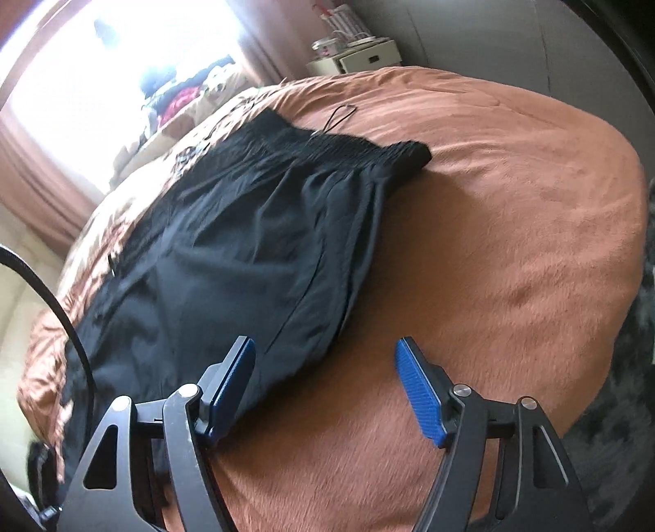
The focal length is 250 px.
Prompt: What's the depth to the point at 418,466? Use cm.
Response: about 10.7cm

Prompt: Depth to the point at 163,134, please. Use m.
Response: about 1.209m

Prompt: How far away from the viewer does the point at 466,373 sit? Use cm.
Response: about 12.6cm

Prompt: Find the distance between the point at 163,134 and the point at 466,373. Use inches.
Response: about 71.5in

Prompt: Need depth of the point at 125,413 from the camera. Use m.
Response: about 0.056m

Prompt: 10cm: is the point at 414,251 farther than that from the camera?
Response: yes

